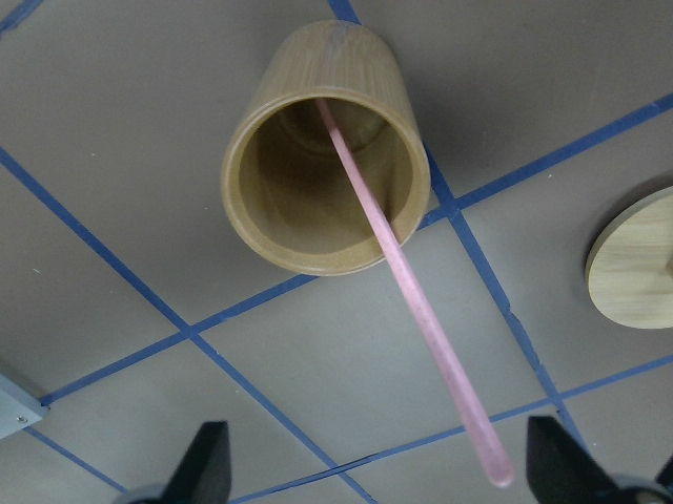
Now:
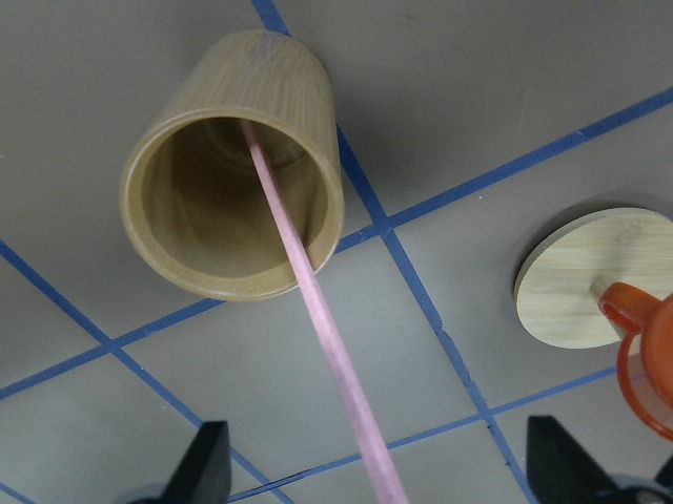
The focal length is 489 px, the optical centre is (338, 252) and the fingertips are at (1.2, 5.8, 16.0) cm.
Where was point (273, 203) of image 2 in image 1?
[356, 182]
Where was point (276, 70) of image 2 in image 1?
[356, 54]
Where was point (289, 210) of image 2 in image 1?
[371, 188]
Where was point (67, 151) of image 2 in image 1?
[152, 147]
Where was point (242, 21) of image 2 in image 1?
[313, 14]
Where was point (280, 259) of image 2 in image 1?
[363, 236]
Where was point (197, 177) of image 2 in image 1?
[277, 164]
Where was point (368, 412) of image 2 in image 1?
[462, 373]
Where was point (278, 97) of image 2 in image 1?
[364, 77]
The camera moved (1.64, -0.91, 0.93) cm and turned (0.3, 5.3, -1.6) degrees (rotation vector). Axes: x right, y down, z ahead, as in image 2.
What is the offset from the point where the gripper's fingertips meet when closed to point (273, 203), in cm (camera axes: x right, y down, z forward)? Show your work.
In image 1: (356, 182)
Lens distortion: small
Without the rotation = (356, 182) rotated by (-0.3, -5.3, 1.6) degrees = (313, 184)
Disparity in x = 313 - 273 = 40 px
Pixels from centre = 313 - 338 = -25 px
Depth = (focal length * move right - pixels from centre * move ahead) / disparity = (489 * 1.64 - (-25) * 0.93) / 40 = (801.96 - (-23.25)) / 40 = 825.21 / 40 = 20.6 cm
Right of the camera = (x - centre x) * depth / focal length = (273 - 338) * 20.6 / 489 = -2.7 cm
Down from the camera = (y - centre y) * depth / focal length = (203 - 252) * 20.6 / 489 = -2.1 cm
From the fingertips = (right, down, depth) - fingertips = (-2.7, -2.1, 20.6) - (1.2, 5.8, 16.0) = (-3.9, -7.9, 4.6) cm
If I closed now, would that point be between the fingertips? no
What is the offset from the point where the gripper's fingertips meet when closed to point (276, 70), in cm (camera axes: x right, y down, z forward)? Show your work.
In image 1: (356, 54)
Lens distortion: small
Without the rotation = (356, 54) rotated by (-0.3, -5.3, 1.6) degrees = (316, 57)
Disparity in x = 316 - 276 = 40 px
Pixels from centre = 316 - 338 = -22 px
Depth = (focal length * move right - pixels from centre * move ahead) / disparity = (489 * 1.64 - (-22) * 0.93) / 40 = (801.96 - (-20.46)) / 40 = 822.42 / 40 = 20.6 cm
Right of the camera = (x - centre x) * depth / focal length = (276 - 338) * 20.6 / 489 = -2.6 cm
Down from the camera = (y - centre y) * depth / focal length = (70 - 252) * 20.6 / 489 = -7.7 cm
From the fingertips = (right, down, depth) - fingertips = (-2.6, -7.7, 20.6) - (1.2, 5.8, 16.0) = (-3.8, -13.5, 4.6) cm
If I closed now, would that point be between the fingertips? no
